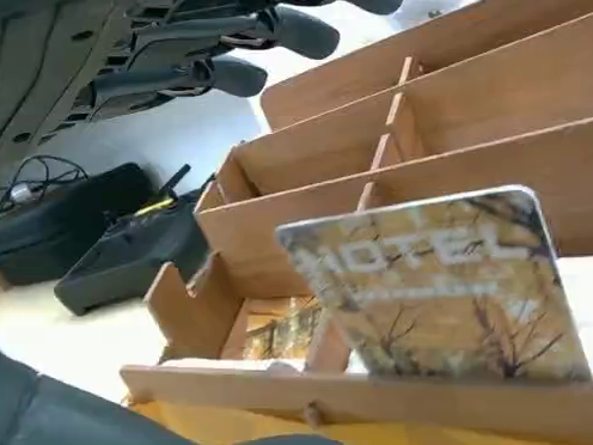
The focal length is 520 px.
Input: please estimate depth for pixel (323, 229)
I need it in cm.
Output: In this image, the depth of pixel (323, 229) is roughly 10.0 cm.
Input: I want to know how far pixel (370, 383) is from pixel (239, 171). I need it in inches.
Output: distance from pixel (370, 383) to pixel (239, 171) is roughly 6.5 in
